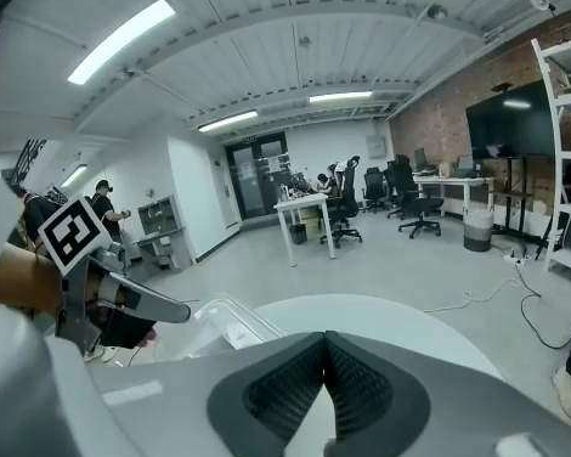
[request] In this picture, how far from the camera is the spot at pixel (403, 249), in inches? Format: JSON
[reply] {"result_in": 71.9}
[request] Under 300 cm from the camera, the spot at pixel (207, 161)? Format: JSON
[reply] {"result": false}
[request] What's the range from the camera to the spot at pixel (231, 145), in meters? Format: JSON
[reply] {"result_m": 4.961}
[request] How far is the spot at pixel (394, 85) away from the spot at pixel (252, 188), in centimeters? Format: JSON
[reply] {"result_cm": 420.0}
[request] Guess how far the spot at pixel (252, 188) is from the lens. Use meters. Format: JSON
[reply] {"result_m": 5.100}
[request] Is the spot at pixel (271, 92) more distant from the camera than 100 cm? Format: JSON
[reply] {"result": true}
